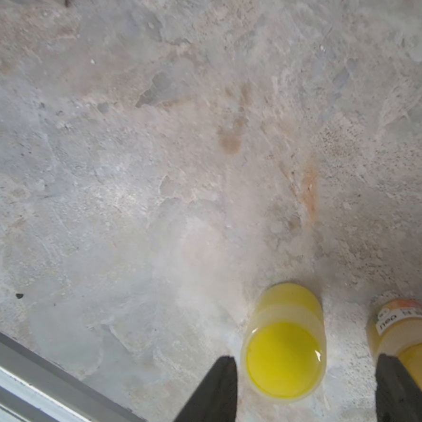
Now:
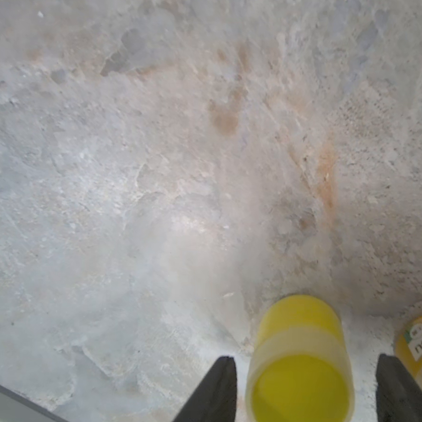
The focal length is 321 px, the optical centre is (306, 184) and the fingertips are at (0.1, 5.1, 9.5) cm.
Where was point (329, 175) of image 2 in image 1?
[312, 186]
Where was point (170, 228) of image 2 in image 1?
[184, 227]
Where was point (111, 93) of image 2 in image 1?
[143, 120]
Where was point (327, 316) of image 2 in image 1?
[310, 302]
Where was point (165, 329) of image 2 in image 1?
[177, 311]
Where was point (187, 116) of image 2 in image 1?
[201, 138]
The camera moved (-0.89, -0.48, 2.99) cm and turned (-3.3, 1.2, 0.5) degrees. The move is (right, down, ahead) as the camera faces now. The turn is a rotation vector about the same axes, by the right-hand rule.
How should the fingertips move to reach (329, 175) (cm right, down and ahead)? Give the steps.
Same point in image 1: (312, 186)
Lens distortion: small
With the camera's turn undone = (312, 186) rotated by (3.3, -1.2, -0.5) degrees = (305, 167)
Disparity in x = 305 - 329 = -24 px
Pixels from centre = 305 - 306 = -1 px
Depth = (focal length · move right - pixels from centre · move ahead) / disparity = (321 · (-0.89) - (-1) · 2.99) / (-24) = (-285.69 - (-2.99)) / (-24) = -282.7 / (-24) = 11.8 cm
Right of the camera = (x - centre x) · depth / focal length = (329 - 306) · 11.8 / 321 = 0.8 cm
Down from the camera = (y - centre y) · depth / focal length = (175 - 184) · 11.8 / 321 = -0.3 cm
Offset = (right, down, depth) - fingertips = (0.8, -0.3, 11.8) - (0.1, 5.1, 9.5) = (0.7, -5.4, 2.3) cm
Would closing now pinch that exact spot? no
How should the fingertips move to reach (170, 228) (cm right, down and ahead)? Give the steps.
Same point in image 1: (184, 227)
Lens distortion: small
With the camera's turn undone = (184, 227) rotated by (3.3, -1.2, -0.5) degrees = (177, 210)
Disparity in y = 210 - 228 = -18 px
Pixels from centre = 210 - 184 = 26 px
Depth = (focal length · move down - pixels from centre · move ahead) / disparity = (321 · (-0.48) - 26 · 2.99) / (-18) = (-154.08 - 77.74) / (-18) = -231.82 / (-18) = 12.9 cm
Right of the camera ≈ -5.5 cm
Down from the camera ≈ 1.6 cm
Offset = (right, down, depth) - fingertips = (-5.5, 1.6, 12.9) - (0.1, 5.1, 9.5) = (-5.6, -3.5, 3.4) cm
Would closing now pinch that exact spot? no
